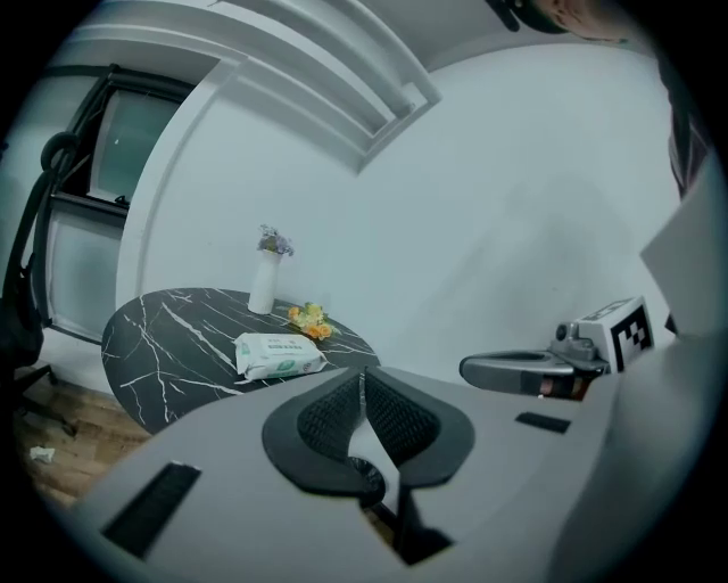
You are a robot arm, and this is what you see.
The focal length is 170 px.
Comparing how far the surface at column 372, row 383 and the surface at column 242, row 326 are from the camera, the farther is the surface at column 242, row 326.
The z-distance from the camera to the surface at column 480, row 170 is 468 mm.
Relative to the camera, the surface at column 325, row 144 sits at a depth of 830 mm.
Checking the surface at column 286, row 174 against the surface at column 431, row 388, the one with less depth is the surface at column 431, row 388.
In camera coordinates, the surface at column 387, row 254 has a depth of 720 mm.
